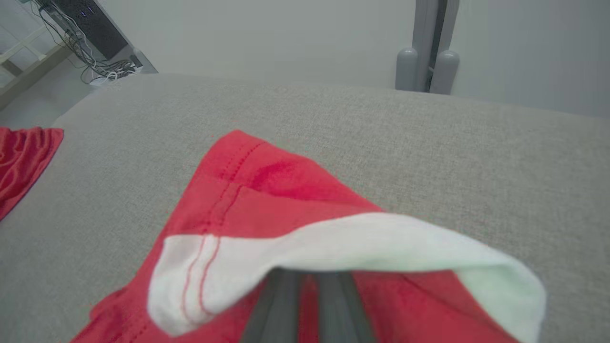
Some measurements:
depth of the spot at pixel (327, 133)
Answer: ~20.1 cm.
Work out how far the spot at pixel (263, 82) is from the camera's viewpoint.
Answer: ~28.9 cm.
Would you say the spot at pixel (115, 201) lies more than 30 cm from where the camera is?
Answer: No.
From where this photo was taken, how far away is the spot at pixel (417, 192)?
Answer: ~15.0 cm.
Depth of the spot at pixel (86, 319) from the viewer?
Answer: ~15.3 cm.
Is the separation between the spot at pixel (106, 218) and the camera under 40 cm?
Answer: Yes.
